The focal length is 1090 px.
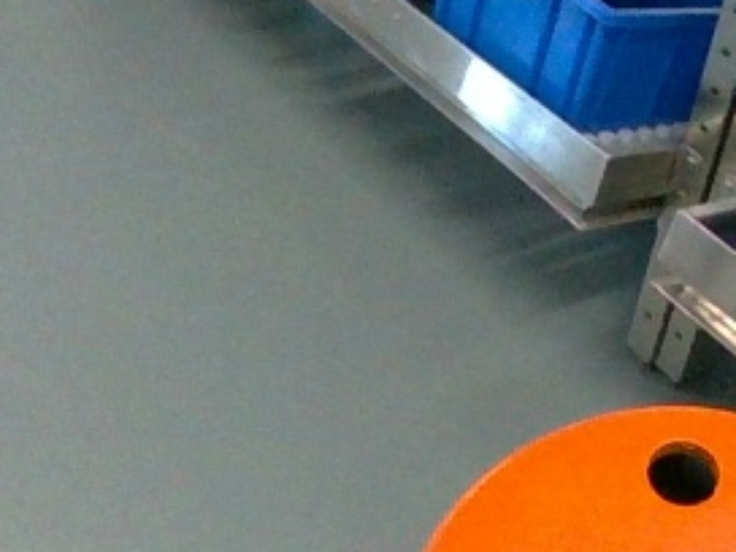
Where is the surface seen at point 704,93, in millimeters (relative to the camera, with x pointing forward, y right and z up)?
(1296, 404, 220)

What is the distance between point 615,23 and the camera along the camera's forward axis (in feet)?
4.21

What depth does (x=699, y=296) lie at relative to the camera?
120.7cm

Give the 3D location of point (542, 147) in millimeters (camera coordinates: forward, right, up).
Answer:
(1378, 220, 161)

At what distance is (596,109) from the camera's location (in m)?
1.37

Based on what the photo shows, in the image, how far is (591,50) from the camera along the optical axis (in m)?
1.31

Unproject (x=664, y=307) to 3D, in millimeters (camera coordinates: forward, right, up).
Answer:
(1459, 405, -41)

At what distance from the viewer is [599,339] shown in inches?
63.42

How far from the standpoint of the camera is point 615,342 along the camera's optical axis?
160.6 centimetres

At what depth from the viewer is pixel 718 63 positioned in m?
1.26

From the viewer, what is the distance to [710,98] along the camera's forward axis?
129.0 cm

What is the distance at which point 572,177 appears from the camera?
1344mm
